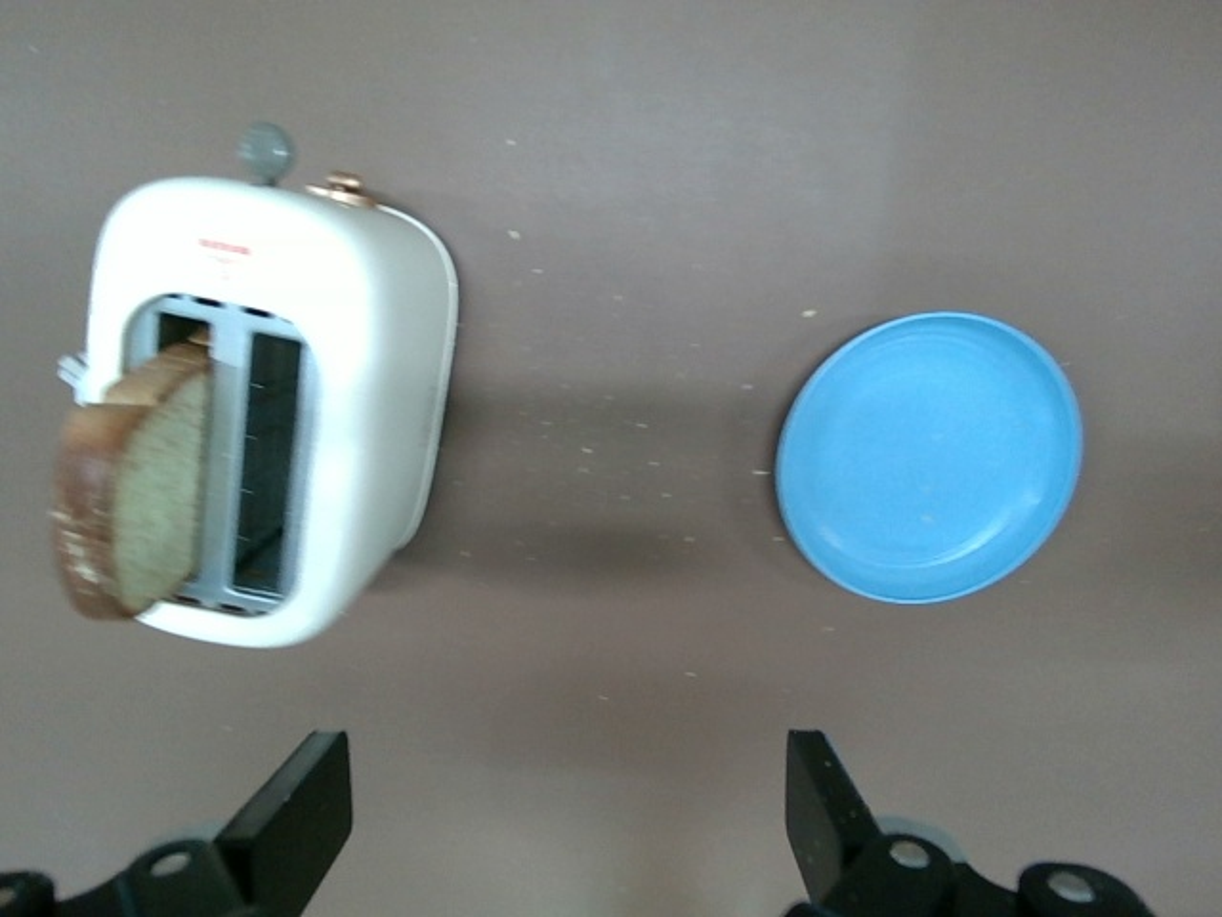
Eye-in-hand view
Return the name of the smaller real object: the blue plate near (930, 449) or the speckled top bread slice. Answer in JSON. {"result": "speckled top bread slice"}
Considering only the vertical axis of the image, is the speckled top bread slice down or up from the white toaster? Answer in JSON. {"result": "down"}
When the speckled top bread slice is moved to the white toaster, does it go right or left in the photo? Answer in JSON. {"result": "right"}
